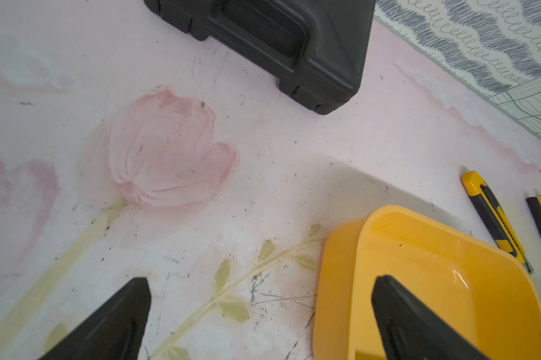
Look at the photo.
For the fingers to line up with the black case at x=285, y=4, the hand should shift 0.9 inches to the right.
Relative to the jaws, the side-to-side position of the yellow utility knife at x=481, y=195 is 12.6 inches to the right.
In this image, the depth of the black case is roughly 9.3 inches.
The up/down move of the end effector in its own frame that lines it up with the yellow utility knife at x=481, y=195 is 4.6 inches down.
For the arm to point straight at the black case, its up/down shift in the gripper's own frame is 4.2 inches up.
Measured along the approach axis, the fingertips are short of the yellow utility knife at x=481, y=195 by 8.7 inches.
